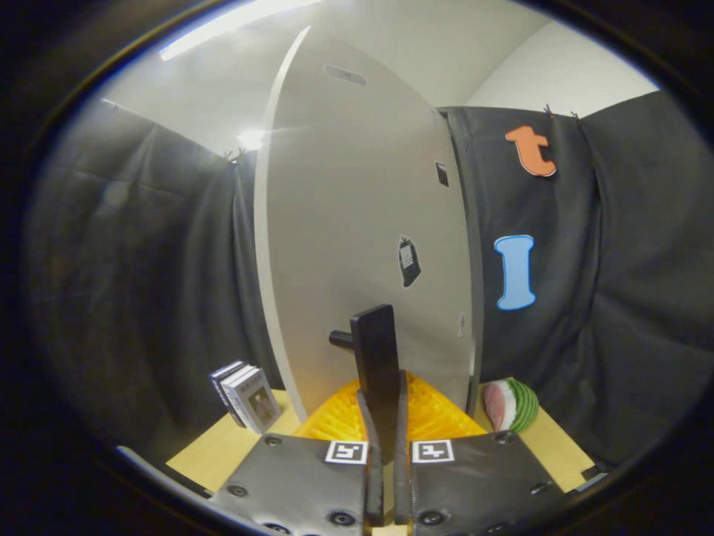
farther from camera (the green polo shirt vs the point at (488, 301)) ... Not in the image
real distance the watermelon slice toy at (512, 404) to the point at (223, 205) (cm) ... 131.7
